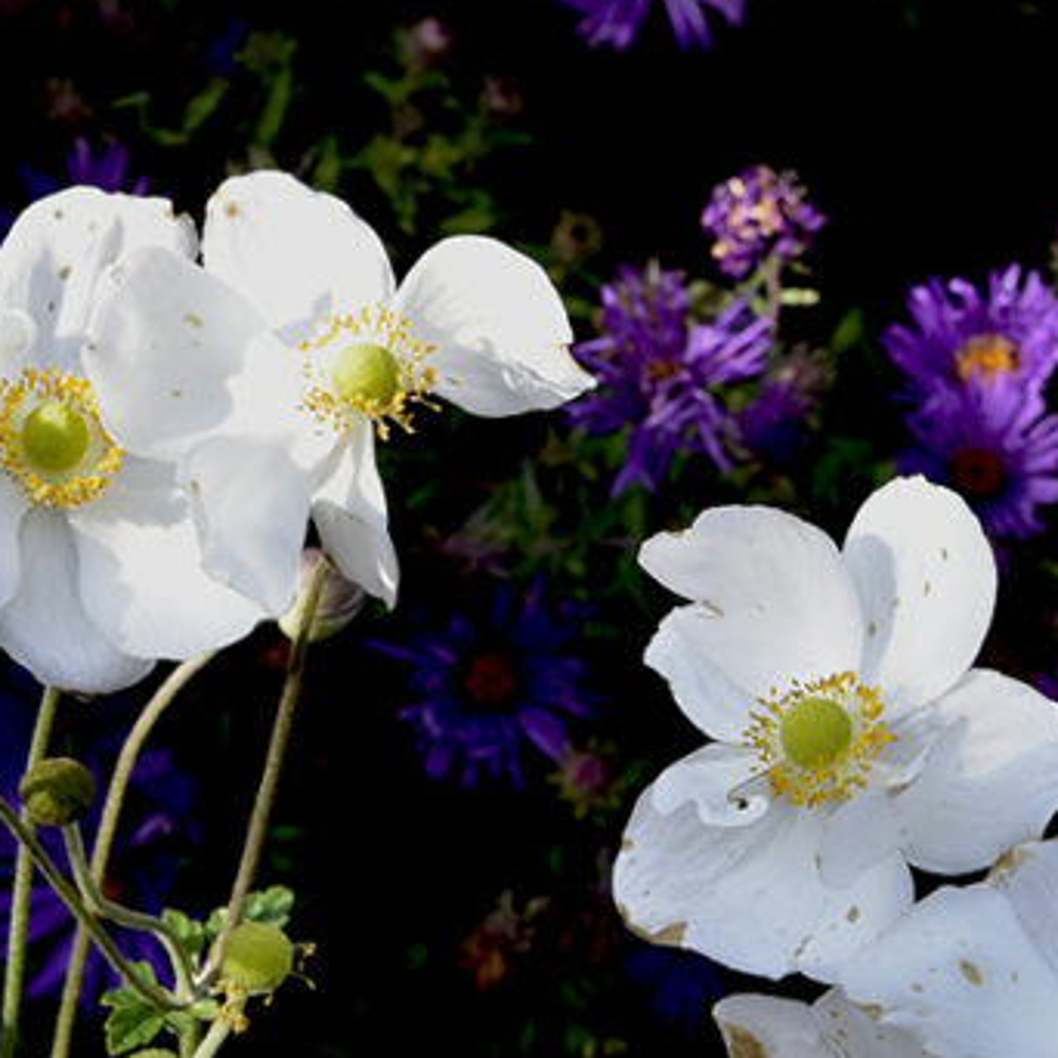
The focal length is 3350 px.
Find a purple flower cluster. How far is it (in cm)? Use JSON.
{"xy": [988, 391], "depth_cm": 67.0}
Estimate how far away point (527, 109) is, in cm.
73.0
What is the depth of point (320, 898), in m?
0.700
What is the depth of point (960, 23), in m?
0.735
